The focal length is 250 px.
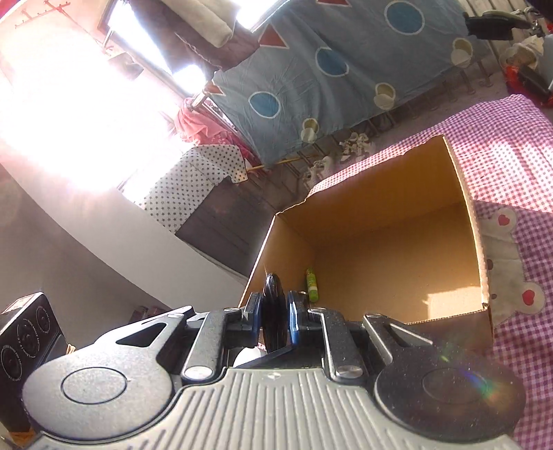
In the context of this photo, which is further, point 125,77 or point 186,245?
point 125,77

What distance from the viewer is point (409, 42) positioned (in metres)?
0.921

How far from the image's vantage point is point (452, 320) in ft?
0.438

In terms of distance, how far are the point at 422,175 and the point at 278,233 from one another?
246 millimetres

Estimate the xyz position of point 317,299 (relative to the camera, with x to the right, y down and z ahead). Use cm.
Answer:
(6.7, 9.9, 39.1)

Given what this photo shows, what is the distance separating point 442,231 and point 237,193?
4.013 feet

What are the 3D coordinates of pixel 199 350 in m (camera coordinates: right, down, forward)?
(-0.021, 0.033, 0.067)

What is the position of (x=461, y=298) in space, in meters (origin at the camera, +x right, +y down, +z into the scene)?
(0.204, 0.068, 0.222)

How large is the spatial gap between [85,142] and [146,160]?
0.536m

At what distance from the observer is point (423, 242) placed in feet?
0.998

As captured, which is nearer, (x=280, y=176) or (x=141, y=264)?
(x=141, y=264)

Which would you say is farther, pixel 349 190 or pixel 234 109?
pixel 234 109

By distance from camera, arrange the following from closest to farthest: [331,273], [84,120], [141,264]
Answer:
[331,273] < [141,264] < [84,120]

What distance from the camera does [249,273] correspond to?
1.361 m

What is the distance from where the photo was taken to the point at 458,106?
3.420 feet

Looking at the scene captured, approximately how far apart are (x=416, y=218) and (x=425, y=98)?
4.426 ft

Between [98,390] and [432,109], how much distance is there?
67.76 inches

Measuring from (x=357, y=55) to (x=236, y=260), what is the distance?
1.301 m

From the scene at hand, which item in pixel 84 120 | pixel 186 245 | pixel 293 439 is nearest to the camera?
pixel 293 439

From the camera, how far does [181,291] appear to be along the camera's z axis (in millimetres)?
1009

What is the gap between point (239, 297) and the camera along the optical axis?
1.190m

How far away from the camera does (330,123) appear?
1500 millimetres

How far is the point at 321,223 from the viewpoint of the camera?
40.7 centimetres
